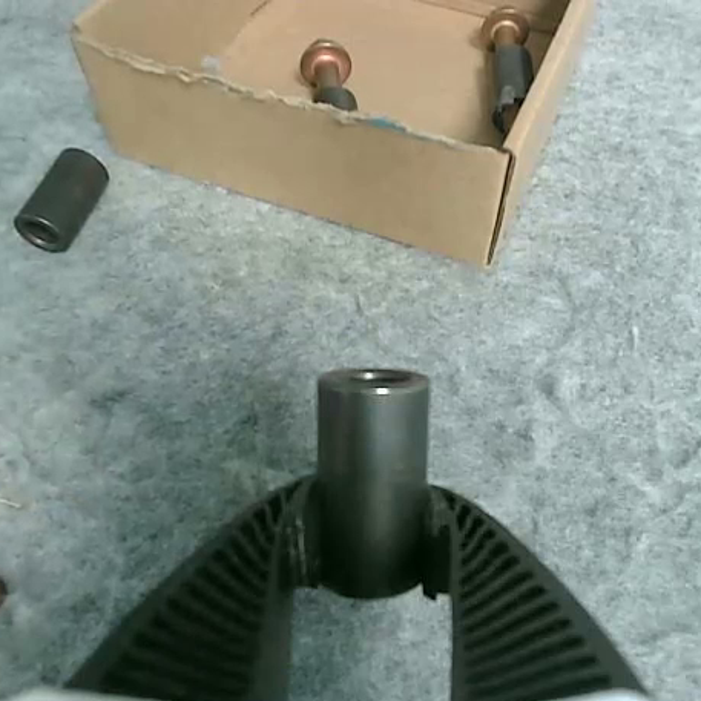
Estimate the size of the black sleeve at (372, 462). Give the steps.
Physical size ≈ 3.8 cm
Endpoints: (371, 599), (374, 369)
Apparent size = sqrt((374 - 371)^2 + (599 - 369)^2) = 230 px
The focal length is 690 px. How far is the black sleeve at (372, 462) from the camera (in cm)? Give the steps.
Depth = focal length * physical size / apparent size = 690 * 3.8 / 230 = 11.4 cm
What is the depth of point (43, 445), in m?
0.195
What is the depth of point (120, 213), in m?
0.246
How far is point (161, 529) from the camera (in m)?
0.183
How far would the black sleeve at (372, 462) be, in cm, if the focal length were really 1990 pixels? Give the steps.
Depth = focal length * physical size / apparent size = 1990 * 3.8 / 230 = 32.9 cm
